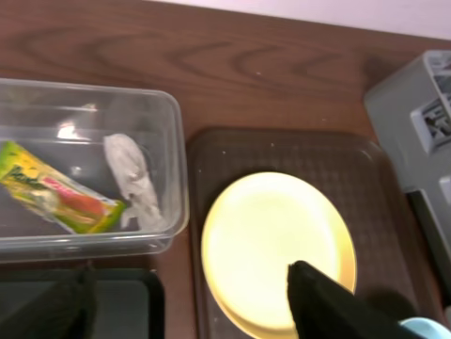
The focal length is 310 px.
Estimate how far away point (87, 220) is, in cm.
30.1
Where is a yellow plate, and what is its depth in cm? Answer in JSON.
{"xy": [275, 225], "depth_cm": 36.5}
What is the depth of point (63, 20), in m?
0.40
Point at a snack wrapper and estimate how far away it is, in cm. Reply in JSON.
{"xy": [69, 203], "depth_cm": 30.2}
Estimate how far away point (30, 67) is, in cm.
36.5
